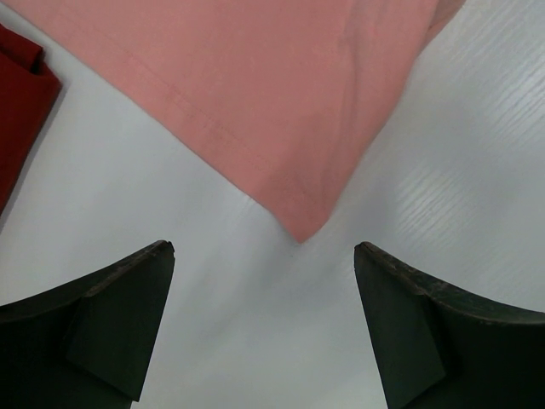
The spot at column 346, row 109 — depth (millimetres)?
192 mm
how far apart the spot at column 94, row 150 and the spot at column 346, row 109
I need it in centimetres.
18.0 cm
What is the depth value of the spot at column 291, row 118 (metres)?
0.201 m
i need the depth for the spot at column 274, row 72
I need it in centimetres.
19.4 cm
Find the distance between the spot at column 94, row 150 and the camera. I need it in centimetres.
24.1 cm
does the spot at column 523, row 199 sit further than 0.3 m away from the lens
no
